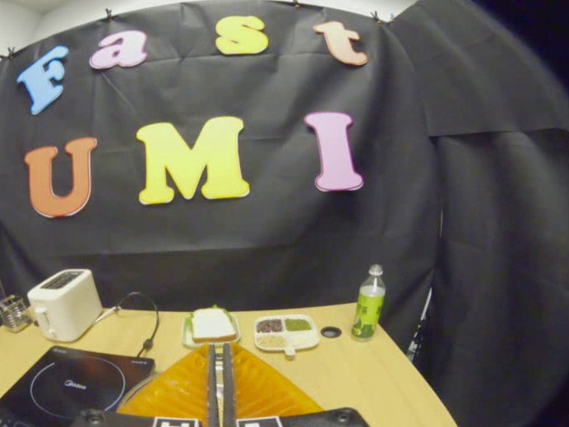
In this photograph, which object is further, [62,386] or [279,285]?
[279,285]

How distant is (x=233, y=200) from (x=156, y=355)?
568 millimetres

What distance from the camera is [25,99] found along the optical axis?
54.7 centimetres

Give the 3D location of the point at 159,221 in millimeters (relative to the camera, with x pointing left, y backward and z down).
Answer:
(403, -789, 25)

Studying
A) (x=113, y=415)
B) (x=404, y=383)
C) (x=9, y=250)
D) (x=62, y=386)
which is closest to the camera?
(x=113, y=415)

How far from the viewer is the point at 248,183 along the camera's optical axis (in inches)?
33.26

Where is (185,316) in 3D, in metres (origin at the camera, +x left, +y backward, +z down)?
(0.275, -0.669, 0.336)

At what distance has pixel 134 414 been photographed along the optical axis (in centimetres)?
5.5

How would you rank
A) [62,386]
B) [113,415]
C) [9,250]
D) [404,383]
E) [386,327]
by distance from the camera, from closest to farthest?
1. [113,415]
2. [62,386]
3. [404,383]
4. [9,250]
5. [386,327]

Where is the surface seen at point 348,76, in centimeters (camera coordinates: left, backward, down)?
(-27.4, -85.2, -57.9)

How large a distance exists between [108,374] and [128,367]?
46mm

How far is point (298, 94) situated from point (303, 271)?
2.255 ft

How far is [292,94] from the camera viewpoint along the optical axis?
0.833m

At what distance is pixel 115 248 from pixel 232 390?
2.787ft

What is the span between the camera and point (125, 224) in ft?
2.470

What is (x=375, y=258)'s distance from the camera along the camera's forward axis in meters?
0.916

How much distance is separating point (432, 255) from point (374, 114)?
618 millimetres

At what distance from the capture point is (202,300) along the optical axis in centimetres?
83.4

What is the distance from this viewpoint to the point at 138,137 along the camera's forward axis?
759mm

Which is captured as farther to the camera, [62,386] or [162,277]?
[162,277]

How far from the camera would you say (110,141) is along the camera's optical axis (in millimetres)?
727

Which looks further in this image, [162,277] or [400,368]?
[162,277]

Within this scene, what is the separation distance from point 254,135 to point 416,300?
0.936 meters
